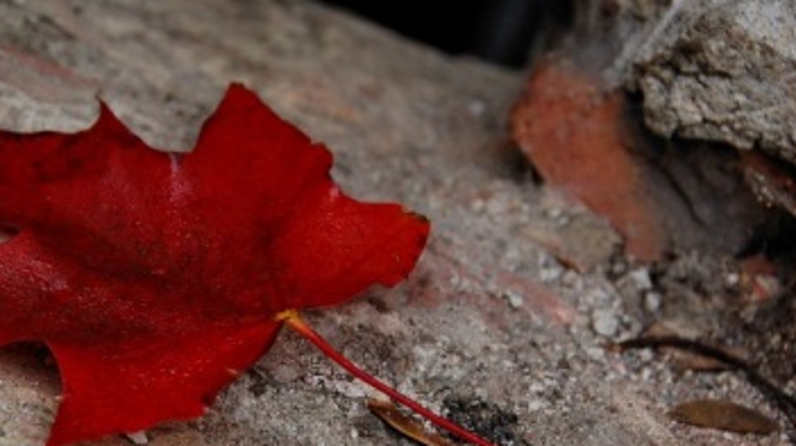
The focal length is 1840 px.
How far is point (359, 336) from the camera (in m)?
0.28
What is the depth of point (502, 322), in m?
0.29
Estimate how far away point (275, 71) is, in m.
0.34
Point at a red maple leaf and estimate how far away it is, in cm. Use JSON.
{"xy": [164, 268], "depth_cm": 26.8}
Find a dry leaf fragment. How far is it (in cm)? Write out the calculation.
Pixel: (724, 417)
Edge pixels: (672, 408), (776, 426)
Apparent span = √((776 − 672)² + (426 − 408)²) = 106 px
True span ≈ 1.6 cm
Depth = focal length × true span / apparent span = 1840 × 1.6 / 106 = 27.8 cm
